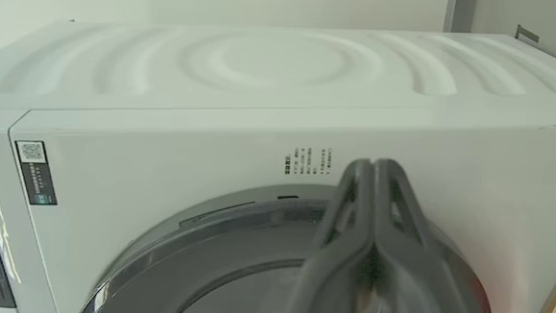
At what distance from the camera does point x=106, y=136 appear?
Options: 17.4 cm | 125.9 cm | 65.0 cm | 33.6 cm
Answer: 33.6 cm
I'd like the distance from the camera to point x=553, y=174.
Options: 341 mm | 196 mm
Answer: 341 mm
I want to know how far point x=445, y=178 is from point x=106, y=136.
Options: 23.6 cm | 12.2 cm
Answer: 23.6 cm
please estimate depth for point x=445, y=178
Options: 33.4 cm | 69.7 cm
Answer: 33.4 cm
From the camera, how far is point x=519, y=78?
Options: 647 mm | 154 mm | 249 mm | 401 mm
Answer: 401 mm
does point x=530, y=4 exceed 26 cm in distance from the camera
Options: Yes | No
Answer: Yes
